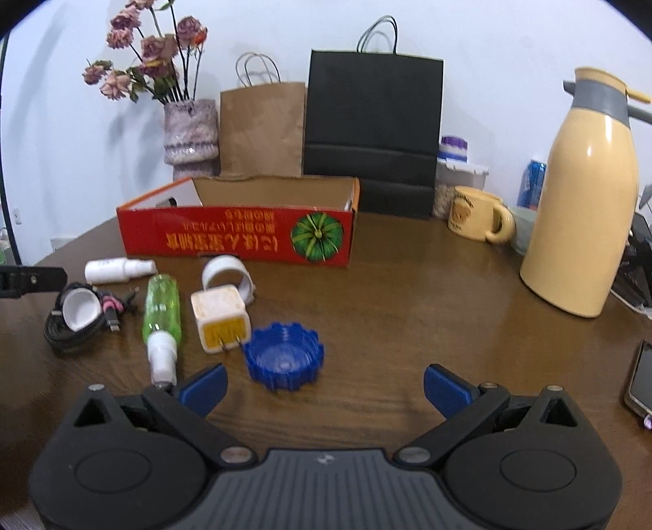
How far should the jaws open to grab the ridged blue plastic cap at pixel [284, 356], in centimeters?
5.2
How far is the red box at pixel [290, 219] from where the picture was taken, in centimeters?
32.7
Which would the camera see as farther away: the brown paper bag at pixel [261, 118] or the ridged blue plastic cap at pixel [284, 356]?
brown paper bag
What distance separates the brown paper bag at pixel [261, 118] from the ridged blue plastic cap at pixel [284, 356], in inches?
22.1
